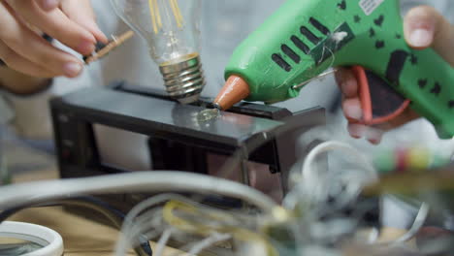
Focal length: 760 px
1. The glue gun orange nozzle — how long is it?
around 2.1 centimeters
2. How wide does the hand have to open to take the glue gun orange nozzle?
around 1.4 centimeters
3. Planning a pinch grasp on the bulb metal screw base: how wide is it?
around 2.6 centimeters
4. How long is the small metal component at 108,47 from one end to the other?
around 3.6 centimeters
